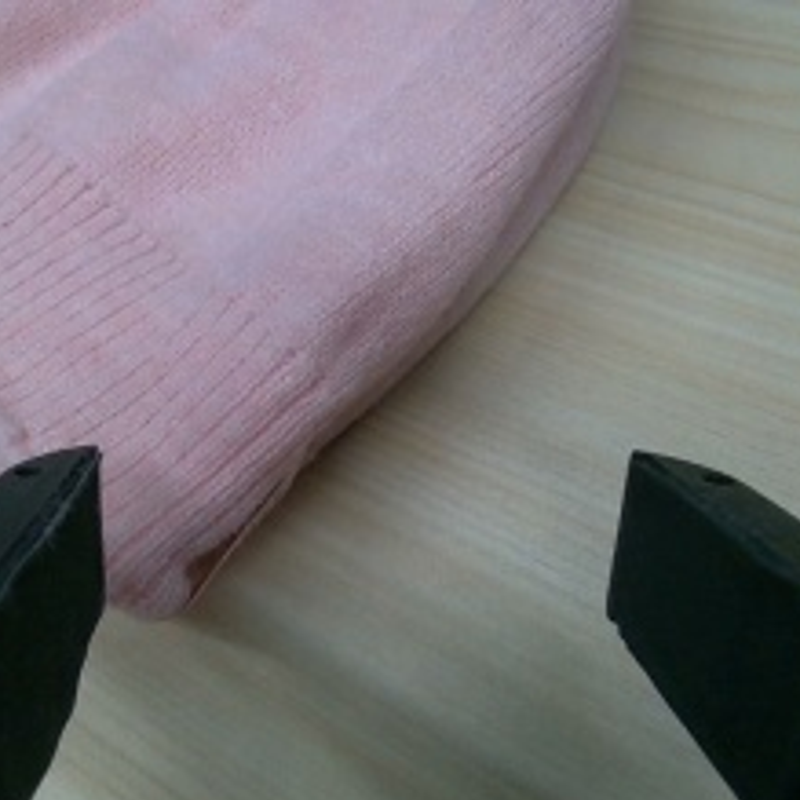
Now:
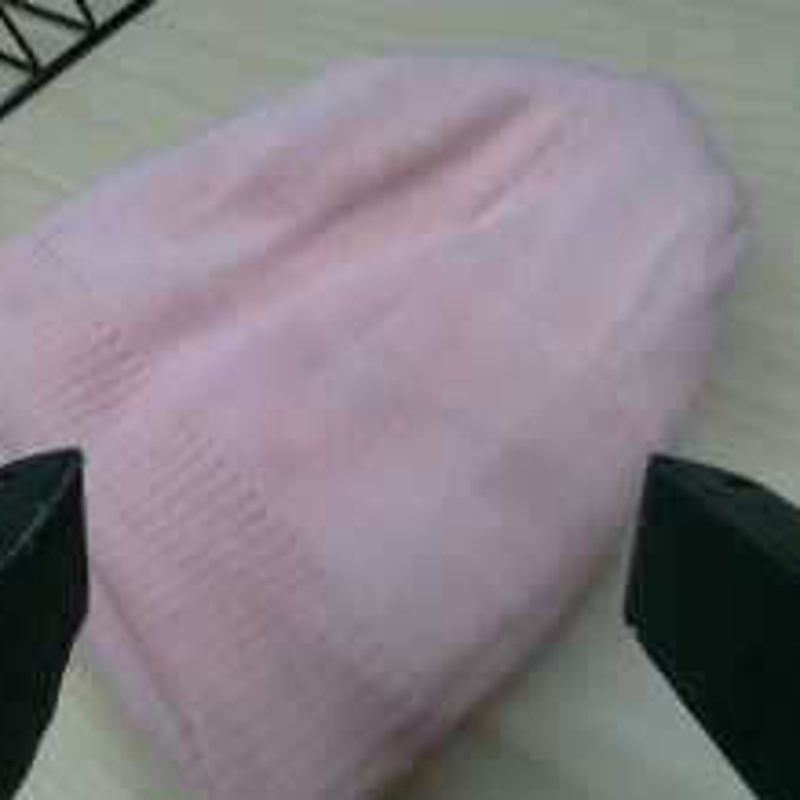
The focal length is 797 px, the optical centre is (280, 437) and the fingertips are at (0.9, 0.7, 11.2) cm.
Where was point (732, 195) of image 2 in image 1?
out of view
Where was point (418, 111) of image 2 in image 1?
out of view
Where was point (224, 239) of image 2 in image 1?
out of view
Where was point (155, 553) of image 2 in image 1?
out of view
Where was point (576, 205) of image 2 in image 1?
out of view
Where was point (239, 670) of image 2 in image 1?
[89, 374]
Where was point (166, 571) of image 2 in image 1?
[5, 288]
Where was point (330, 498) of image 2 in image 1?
[202, 195]
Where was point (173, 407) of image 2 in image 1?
[12, 124]
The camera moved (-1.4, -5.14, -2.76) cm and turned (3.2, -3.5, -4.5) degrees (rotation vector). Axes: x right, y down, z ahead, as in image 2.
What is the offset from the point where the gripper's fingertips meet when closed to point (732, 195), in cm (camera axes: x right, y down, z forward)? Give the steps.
Match in image 1: out of view, so can't triangulate
Depth by eye ≈ 18.9 cm
Right of the camera = (x − centre x) × depth / focal length = (732 − 280) × 18.9 / 797 = 10.7 cm
Down from the camera = (y − centre y) × depth / focal length = (195 − 437) × 18.9 / 797 = -5.7 cm
From the fingertips = (right, down, depth) − fingertips = (10.7, -5.7, 18.9) − (0.9, 0.7, 11.2) = (9.8, -6.4, 7.7) cm
If I closed now, would that point be between the fingertips? no
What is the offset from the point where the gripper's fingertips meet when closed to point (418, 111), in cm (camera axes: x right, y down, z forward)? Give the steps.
Match in image 1: out of view, so can't triangulate
Depth by eye ≈ 22.0 cm
Right of the camera = (x − centre x) × depth / focal length = (418 − 280) × 22.0 / 797 = 3.8 cm
Down from the camera = (y − centre y) × depth / focal length = (111 − 437) × 22.0 / 797 = -9.0 cm
From the fingertips = (right, down, depth) − fingertips = (3.8, -9.0, 22.0) − (0.9, 0.7, 11.2) = (2.9, -9.7, 10.8) cm
If I closed now, would that point be between the fingertips? no
